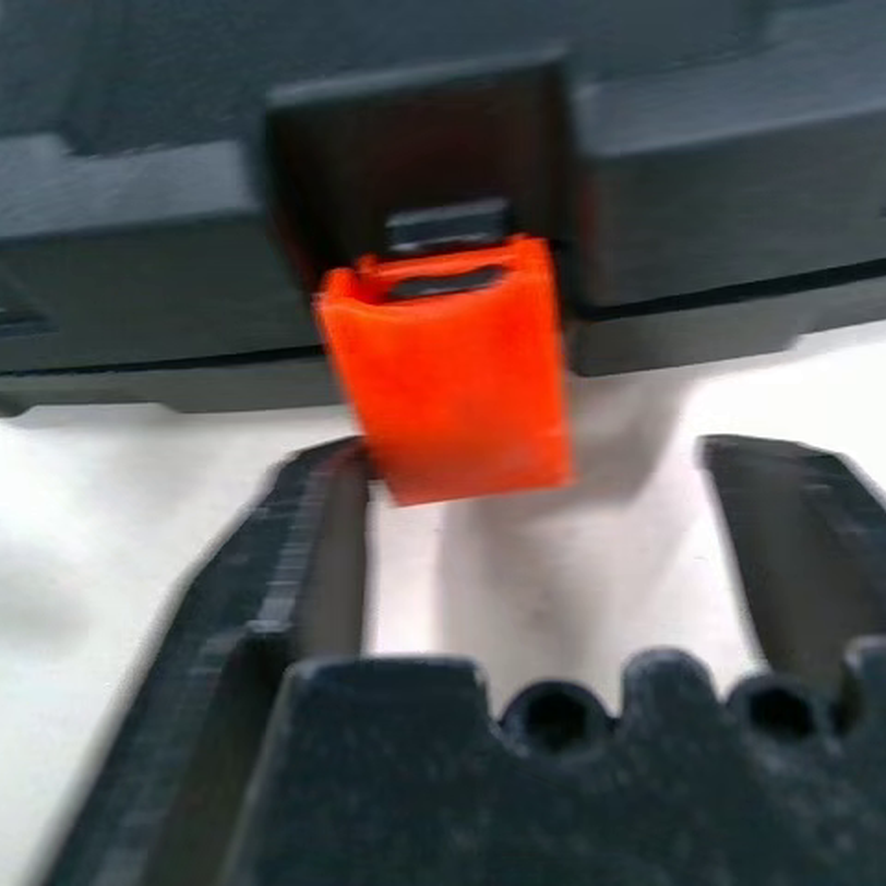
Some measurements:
Measure the width of the small orange latch from the image. Roughly is fine. Tell me briefly.
Answer: Close to 3 cm.
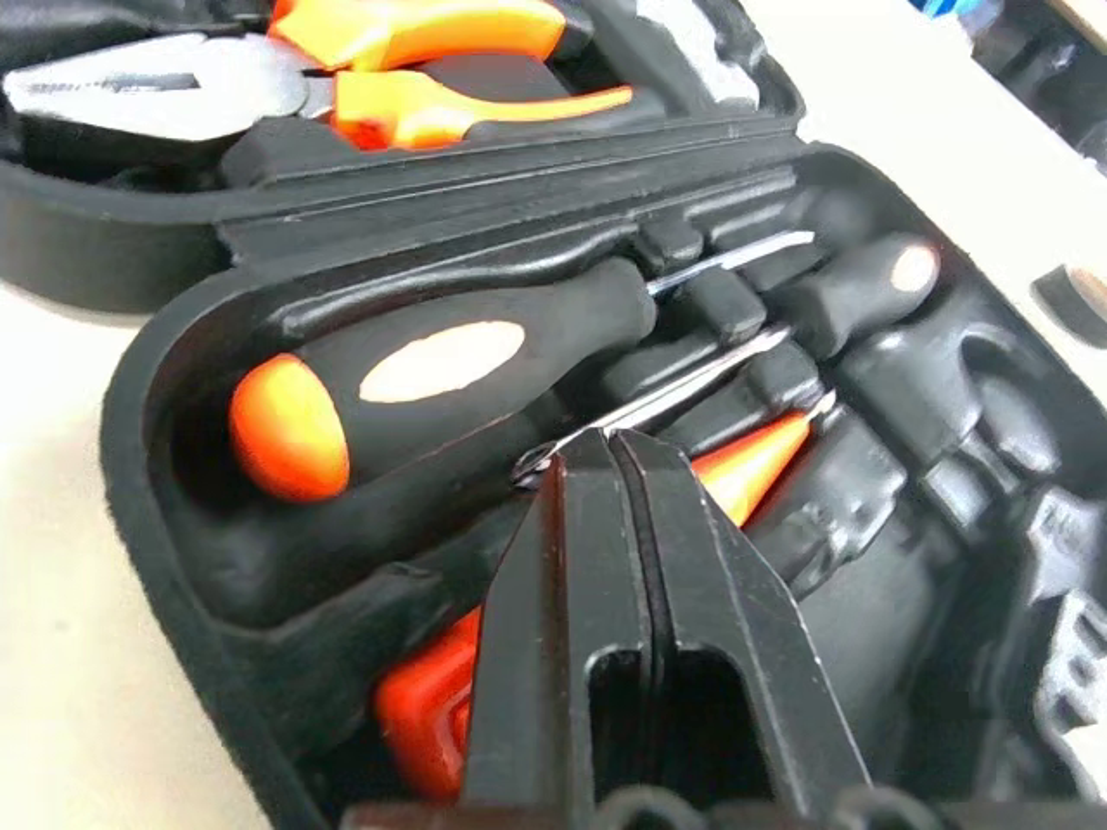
Measure the width of the black-and-orange screwdriver handle at pixel (386, 389) from the image. Roughly is fine. Tell me briefly.
Answer: Close to 2 cm.
